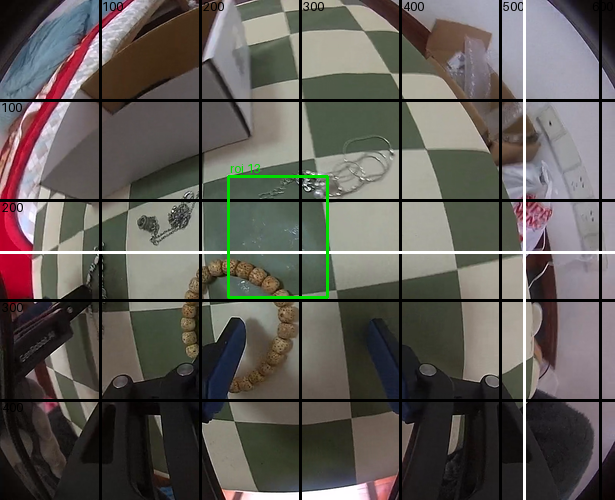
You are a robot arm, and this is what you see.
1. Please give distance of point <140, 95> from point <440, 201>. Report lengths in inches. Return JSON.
{"result_in": 7}
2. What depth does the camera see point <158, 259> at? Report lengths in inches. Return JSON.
{"result_in": 5}
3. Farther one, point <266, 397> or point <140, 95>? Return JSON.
{"result": "point <266, 397>"}
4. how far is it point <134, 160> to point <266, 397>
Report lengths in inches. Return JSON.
{"result_in": 7}
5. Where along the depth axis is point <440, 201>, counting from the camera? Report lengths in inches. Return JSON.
{"result_in": 5}
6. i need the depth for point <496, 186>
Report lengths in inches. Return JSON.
{"result_in": 5}
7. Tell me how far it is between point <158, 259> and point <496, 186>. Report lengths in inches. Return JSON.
{"result_in": 9}
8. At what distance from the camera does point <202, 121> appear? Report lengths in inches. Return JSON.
{"result_in": 4}
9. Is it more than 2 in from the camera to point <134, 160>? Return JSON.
{"result": true}
